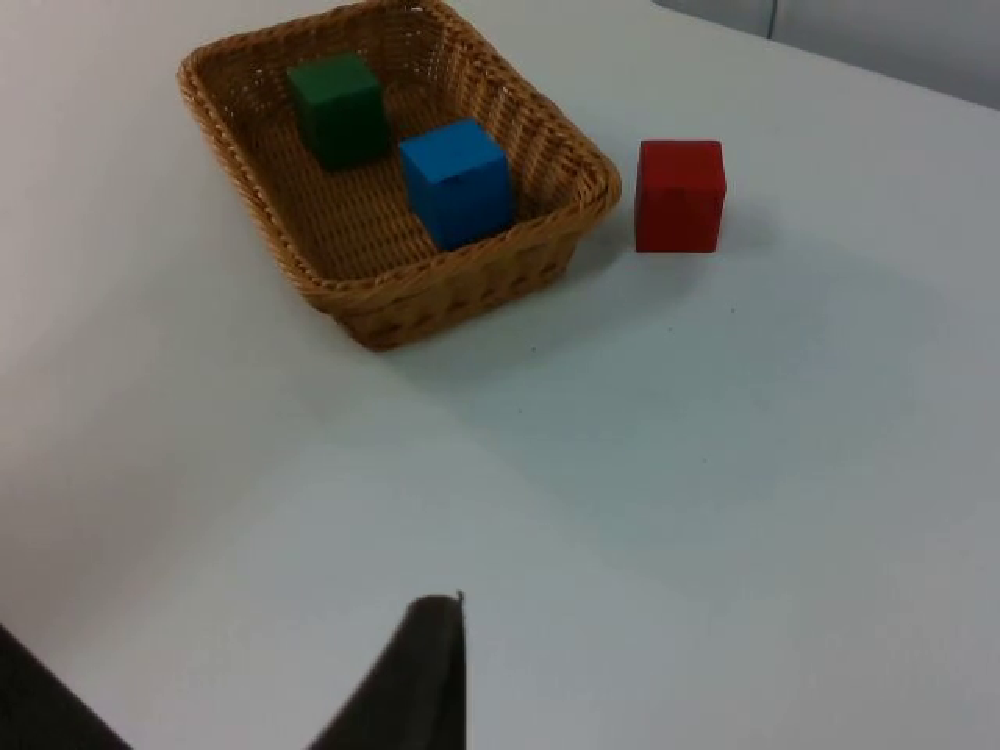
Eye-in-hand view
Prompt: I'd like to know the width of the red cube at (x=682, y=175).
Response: 50 mm wide.

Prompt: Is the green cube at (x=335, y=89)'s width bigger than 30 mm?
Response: yes

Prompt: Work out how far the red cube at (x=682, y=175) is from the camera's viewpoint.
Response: Close to 560 mm.

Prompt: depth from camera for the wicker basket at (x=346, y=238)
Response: I'd estimate 597 mm.

